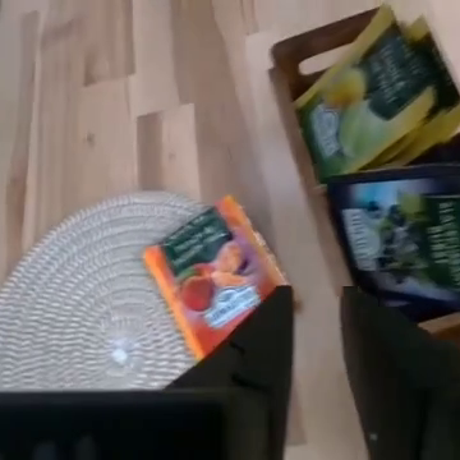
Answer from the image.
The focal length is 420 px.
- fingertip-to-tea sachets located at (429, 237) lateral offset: right: 54 mm
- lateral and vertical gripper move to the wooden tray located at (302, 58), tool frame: right: 1 mm and up: 65 mm
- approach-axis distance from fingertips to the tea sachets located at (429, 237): 73 mm
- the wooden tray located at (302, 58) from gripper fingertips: 176 mm
